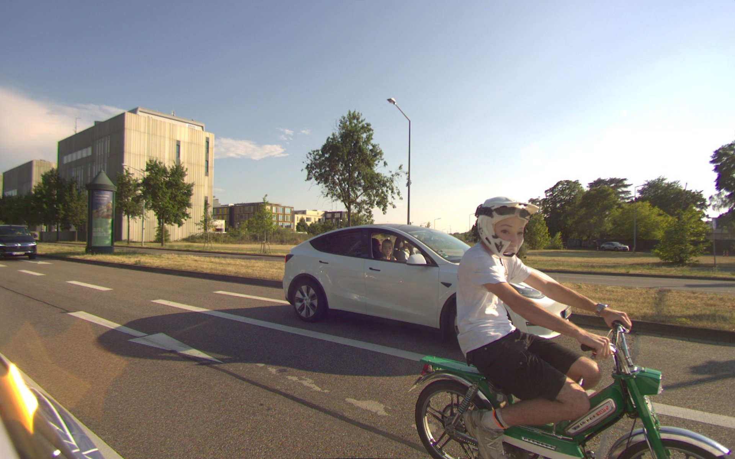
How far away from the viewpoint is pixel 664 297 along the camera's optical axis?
8186mm

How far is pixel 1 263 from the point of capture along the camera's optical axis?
20488 mm

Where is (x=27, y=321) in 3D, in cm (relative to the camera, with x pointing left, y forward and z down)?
(577, 659, 157)

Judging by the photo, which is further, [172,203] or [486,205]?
[172,203]

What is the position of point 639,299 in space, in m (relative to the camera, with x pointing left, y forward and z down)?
(-5.80, 7.99, 1.46)

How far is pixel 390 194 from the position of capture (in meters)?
29.2

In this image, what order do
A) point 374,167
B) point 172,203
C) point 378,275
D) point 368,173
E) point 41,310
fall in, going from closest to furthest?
point 378,275 → point 41,310 → point 368,173 → point 374,167 → point 172,203

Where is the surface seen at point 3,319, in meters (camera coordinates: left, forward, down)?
(6.33, 6.75, 1.57)

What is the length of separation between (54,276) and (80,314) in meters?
8.93

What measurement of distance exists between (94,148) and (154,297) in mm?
88285

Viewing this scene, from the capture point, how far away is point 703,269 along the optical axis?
811 inches

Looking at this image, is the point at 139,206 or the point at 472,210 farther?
the point at 139,206

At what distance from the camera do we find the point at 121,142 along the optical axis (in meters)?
71.1

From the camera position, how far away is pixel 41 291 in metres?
10.1

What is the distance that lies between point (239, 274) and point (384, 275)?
27.3ft

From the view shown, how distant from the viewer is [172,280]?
40.8ft

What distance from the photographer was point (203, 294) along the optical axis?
938 cm

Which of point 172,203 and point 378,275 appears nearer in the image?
point 378,275

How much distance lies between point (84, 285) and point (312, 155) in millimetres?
17638

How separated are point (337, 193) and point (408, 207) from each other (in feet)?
27.6

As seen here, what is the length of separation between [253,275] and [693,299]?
11.2m

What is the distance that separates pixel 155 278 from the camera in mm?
13074

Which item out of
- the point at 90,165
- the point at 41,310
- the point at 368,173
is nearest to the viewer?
the point at 41,310
